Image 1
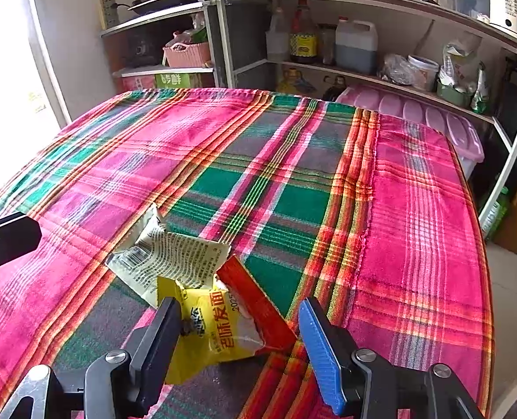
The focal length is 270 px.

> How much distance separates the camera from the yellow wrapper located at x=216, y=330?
10.8 centimeters or so.
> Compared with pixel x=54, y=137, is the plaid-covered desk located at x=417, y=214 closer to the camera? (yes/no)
Yes
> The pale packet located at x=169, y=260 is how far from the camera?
Depth: 16.6 centimeters.
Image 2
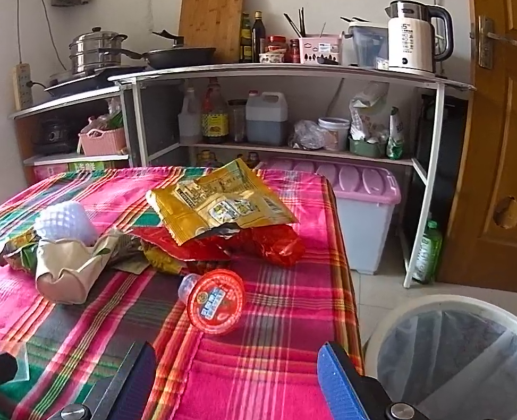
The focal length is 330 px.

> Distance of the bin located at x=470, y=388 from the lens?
29.4 centimeters or so.
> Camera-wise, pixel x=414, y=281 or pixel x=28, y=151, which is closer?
Pixel x=414, y=281 is nearer the lens.
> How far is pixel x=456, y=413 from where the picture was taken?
Looks like 29.8 centimeters.
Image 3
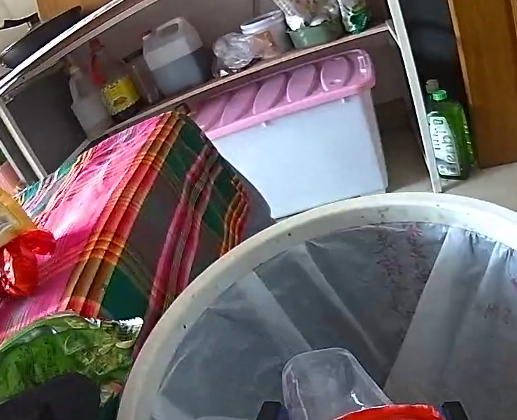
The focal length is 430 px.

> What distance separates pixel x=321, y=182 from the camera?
Looks like 108.5 centimeters.
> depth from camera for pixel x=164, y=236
It's 35.4 centimeters away.
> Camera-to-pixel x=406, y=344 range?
It's 27.1 centimeters away.
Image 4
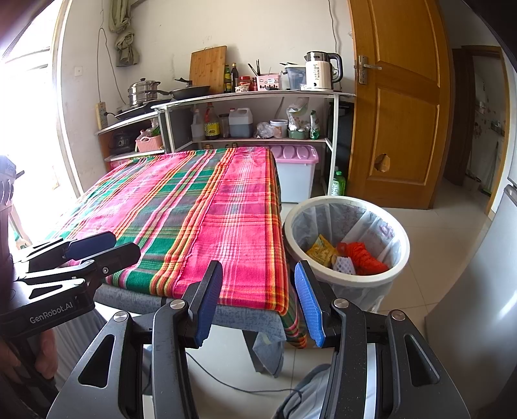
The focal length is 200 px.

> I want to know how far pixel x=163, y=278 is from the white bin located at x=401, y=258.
Roughly 35.2 centimeters.
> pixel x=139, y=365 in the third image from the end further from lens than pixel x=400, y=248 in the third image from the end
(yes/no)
No
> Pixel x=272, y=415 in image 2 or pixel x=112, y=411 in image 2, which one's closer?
Pixel x=112, y=411 in image 2 is closer to the camera.
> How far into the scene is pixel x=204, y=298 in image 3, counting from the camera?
That's 25.5 centimeters.
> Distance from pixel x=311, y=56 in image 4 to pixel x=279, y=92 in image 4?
Just about 28.6 centimeters.
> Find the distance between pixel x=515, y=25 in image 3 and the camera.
Its depth is about 80.6 centimeters.
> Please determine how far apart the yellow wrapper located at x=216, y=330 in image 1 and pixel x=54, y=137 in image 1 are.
Around 45.3 centimeters.
